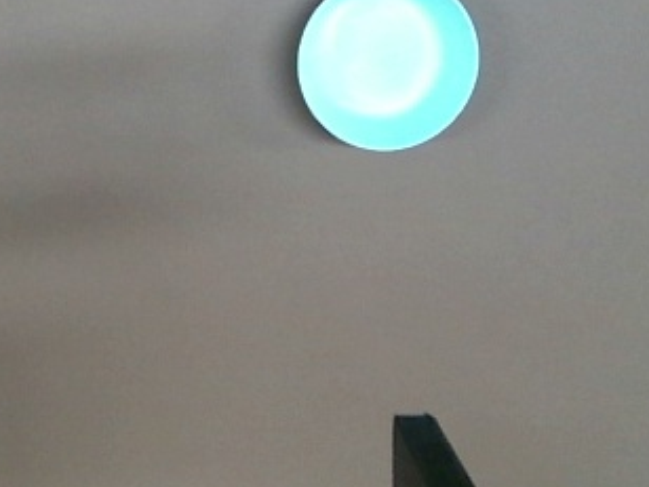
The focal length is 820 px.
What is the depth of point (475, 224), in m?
0.61
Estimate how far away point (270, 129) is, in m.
0.60
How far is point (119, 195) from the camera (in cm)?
61.1
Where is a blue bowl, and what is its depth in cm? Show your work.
Pixel: (386, 57)
Edge pixels: (298, 61), (477, 61)
Span in the image = 477 - 298 = 179 px
Real span ≈ 12.4 cm
Depth = focal length * real span / span in the image = 820 * 12.4 / 179 = 56.8 cm
